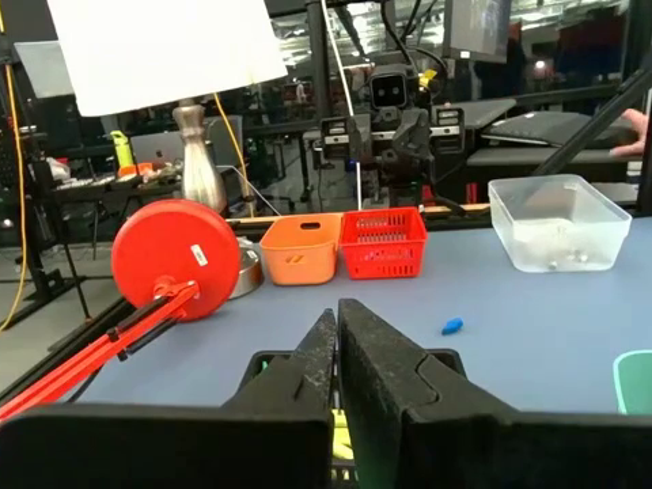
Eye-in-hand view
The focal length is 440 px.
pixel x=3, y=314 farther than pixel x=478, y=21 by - 1.396 meters
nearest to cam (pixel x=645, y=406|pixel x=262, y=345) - Pixel x=645, y=406
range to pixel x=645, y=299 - 0.485 meters
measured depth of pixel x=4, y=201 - 2.015 meters
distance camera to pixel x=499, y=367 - 0.394 meters
